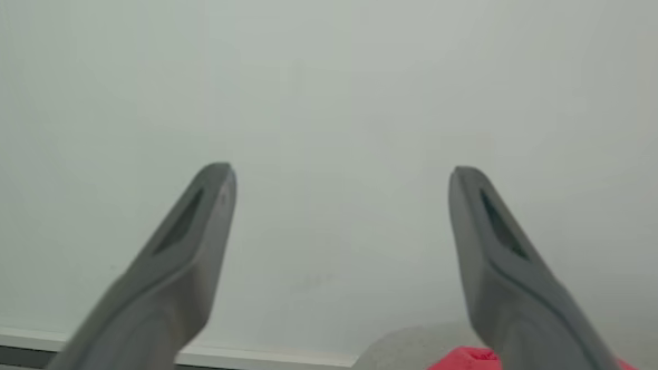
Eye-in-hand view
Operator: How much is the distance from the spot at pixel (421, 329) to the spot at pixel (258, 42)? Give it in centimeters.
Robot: 36.2
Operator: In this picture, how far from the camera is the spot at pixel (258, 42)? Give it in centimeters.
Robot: 62.5
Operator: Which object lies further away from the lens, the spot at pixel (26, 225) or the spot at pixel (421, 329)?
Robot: spot at pixel (26, 225)
